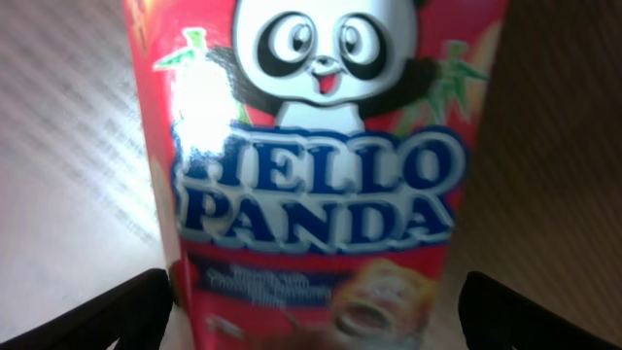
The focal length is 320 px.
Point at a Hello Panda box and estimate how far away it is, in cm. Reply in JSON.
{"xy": [312, 96], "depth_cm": 5.5}
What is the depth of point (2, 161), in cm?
9.5
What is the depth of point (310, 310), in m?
0.074
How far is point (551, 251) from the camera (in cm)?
12.5
